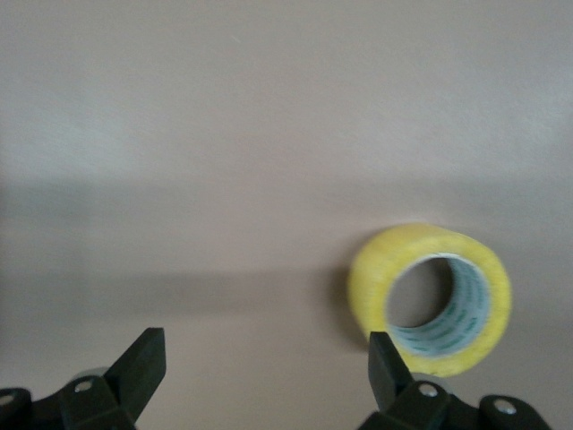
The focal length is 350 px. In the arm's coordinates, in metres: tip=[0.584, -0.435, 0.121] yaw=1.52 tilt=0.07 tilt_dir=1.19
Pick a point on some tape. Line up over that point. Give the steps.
Tape: at (402, 246)
Where the gripper would land: (267, 277)
Gap right in the image ≈ 0.093 m
Gap up in the image ≈ 0.033 m
Image right, in the arm's axes = (cos(yaw), sin(yaw)) = (cos(1.52), sin(1.52)) = (0.051, 0.999)
Image up, in the arm's axes = (-sin(yaw), cos(yaw)) = (-0.999, 0.051)
Move = gap right · image right + gap up · image up = 0.093 · (0.051, 0.999) + 0.033 · (-0.999, 0.051) = (-0.028, 0.095) m
New position = tip + move = (0.584, -0.435) + (-0.028, 0.095) = (0.556, -0.340) m
Length of the move = √((-0.028)² + 0.095²) = 0.099 m
Lined up before moving (within 0.02 m)? 0.099 ≥ 0.02, so no
